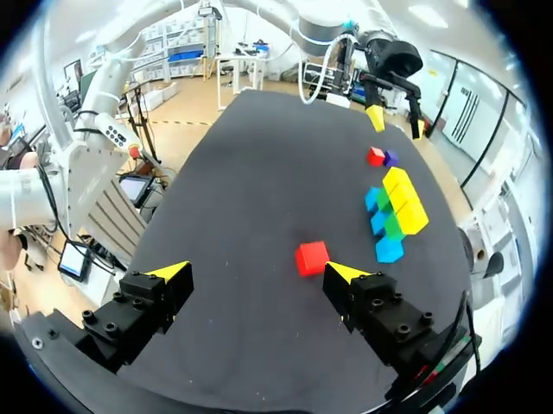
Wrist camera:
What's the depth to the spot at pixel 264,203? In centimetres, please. That's 26.6 cm.
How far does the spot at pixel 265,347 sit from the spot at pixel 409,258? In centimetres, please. Close to 25.2 cm.
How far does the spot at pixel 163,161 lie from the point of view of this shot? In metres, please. Around 1.414 m.
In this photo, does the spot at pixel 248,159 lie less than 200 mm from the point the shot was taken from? no
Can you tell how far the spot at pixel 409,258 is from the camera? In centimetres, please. I'd estimate 21.7 cm.
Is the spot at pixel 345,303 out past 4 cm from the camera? yes
